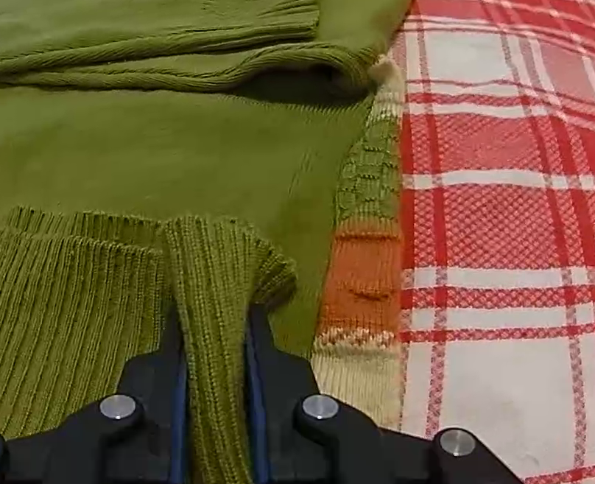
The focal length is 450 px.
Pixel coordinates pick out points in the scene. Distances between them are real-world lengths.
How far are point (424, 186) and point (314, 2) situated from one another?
112 millimetres

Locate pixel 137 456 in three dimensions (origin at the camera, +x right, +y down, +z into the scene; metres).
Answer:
(-0.024, 0.035, 0.064)

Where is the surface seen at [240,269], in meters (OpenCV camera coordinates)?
(-0.013, 0.007, 0.107)

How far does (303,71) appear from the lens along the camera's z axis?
6.86 inches

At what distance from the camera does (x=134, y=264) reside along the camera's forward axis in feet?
0.413

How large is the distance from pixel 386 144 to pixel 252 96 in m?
0.057

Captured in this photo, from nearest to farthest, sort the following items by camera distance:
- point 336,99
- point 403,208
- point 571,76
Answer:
point 403,208 → point 336,99 → point 571,76

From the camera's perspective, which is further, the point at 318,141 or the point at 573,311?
the point at 318,141

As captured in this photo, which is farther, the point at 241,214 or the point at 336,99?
the point at 336,99

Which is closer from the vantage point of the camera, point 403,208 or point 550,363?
point 550,363

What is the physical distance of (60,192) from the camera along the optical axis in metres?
0.150

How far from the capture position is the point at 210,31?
19.5cm

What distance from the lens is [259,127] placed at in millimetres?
167

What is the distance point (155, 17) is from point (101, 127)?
8.2 centimetres

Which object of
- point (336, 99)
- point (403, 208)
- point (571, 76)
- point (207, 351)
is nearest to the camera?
point (207, 351)

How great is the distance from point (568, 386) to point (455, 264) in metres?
0.055

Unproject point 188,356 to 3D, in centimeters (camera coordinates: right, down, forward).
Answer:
(-2.2, 2.5, 9.2)

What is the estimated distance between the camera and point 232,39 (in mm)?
191

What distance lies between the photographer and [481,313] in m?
0.129

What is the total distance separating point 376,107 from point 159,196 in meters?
0.090

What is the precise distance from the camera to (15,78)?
7.49 inches

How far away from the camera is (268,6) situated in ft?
0.667

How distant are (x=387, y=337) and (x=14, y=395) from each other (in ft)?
0.337
